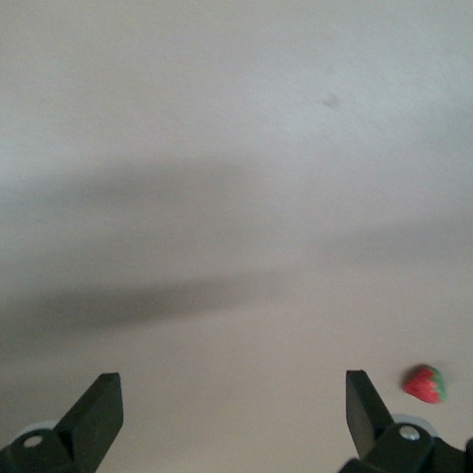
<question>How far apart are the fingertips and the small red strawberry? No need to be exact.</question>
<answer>27cm</answer>
